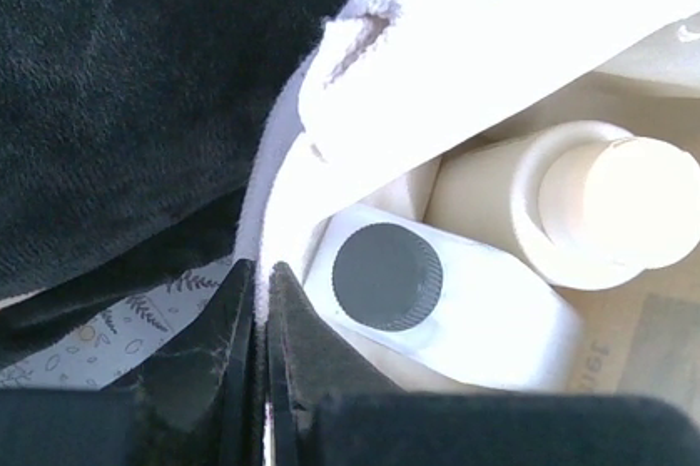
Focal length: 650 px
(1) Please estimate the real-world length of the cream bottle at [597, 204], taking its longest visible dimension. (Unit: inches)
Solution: About 4.1 in.
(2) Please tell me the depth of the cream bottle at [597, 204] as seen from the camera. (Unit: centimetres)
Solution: About 22.4 cm.
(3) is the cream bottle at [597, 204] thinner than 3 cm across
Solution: No.
